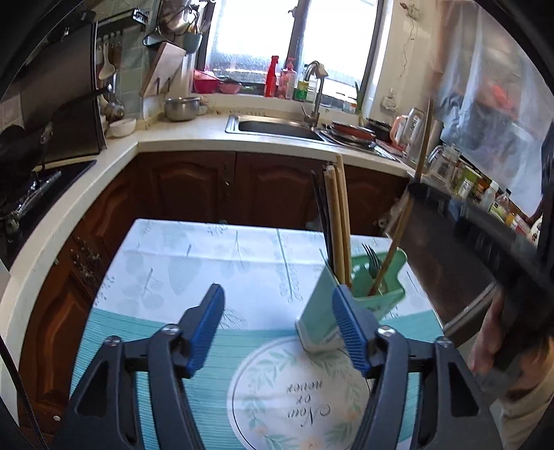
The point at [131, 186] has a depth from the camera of 22.9 in.
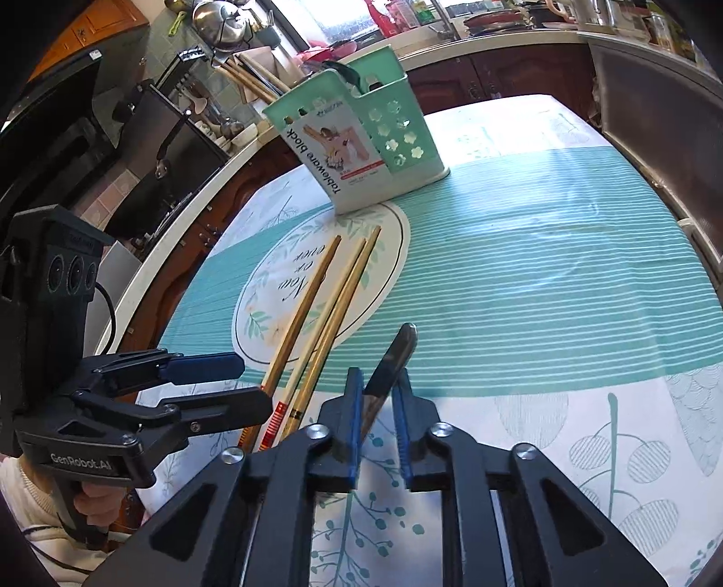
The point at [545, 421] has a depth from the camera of 3.9 in.
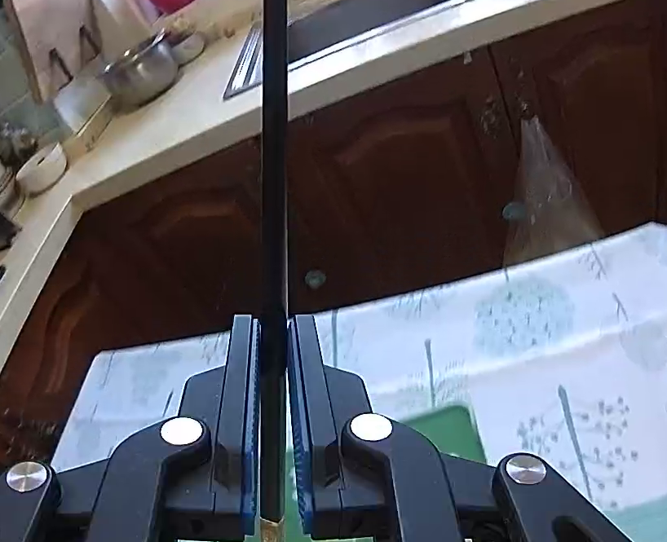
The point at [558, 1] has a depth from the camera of 22.9 in.
